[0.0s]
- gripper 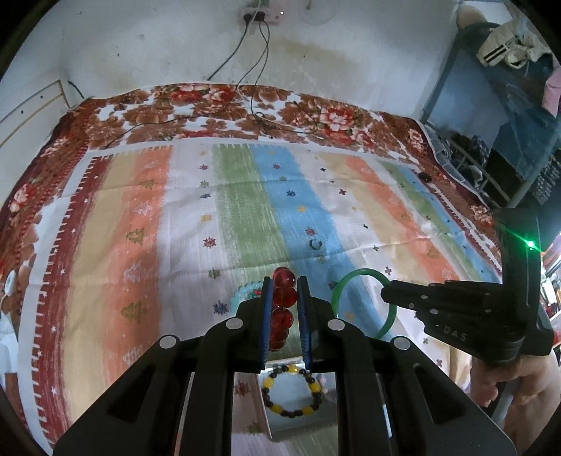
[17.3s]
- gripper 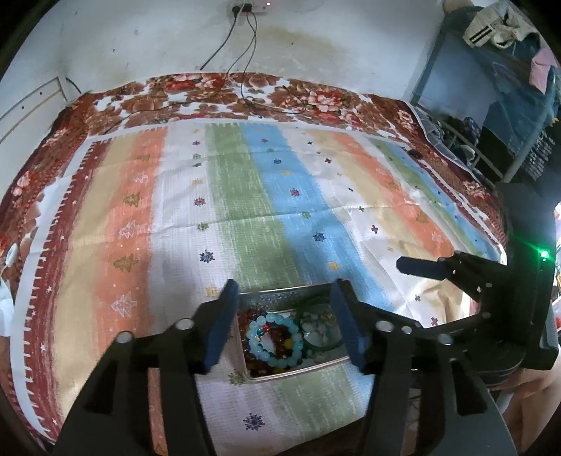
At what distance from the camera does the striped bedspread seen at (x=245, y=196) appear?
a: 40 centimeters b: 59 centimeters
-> a
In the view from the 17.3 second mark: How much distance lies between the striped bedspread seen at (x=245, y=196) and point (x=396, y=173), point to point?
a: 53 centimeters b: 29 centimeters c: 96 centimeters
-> a
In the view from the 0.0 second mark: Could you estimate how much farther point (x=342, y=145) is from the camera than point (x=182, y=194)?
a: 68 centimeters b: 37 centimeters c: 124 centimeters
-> b
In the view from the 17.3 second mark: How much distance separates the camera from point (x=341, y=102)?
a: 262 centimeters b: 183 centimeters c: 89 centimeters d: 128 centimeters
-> c
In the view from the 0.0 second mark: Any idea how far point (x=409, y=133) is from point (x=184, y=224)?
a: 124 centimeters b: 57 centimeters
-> a
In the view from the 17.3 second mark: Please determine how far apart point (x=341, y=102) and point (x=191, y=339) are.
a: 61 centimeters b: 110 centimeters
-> b
